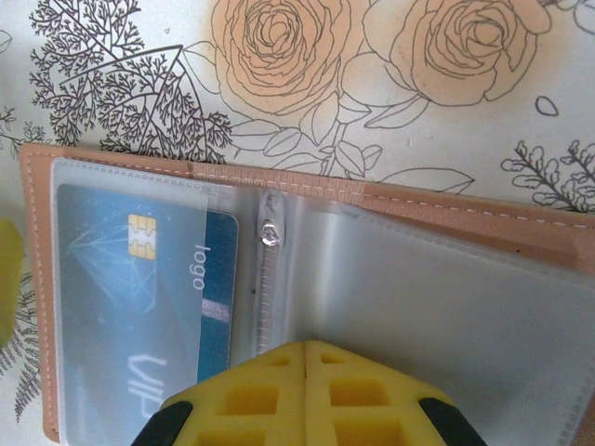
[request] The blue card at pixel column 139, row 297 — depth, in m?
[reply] 0.109 metres
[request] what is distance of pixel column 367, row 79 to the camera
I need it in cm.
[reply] 8.0 centimetres
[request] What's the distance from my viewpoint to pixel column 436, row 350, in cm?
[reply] 8.6 centimetres
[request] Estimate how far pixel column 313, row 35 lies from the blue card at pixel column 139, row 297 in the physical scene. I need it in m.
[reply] 0.088 metres
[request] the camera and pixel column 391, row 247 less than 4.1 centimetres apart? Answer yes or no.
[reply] no
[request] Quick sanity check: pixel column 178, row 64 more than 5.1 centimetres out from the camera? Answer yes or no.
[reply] yes
